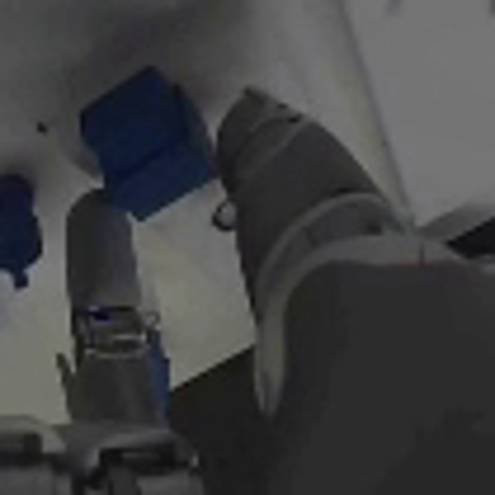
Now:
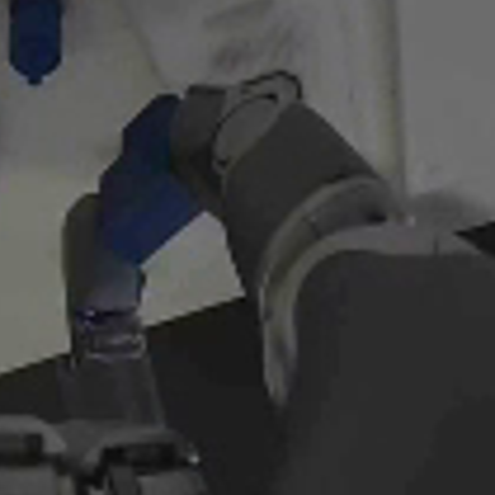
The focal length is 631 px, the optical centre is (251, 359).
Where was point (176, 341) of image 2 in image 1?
[215, 382]
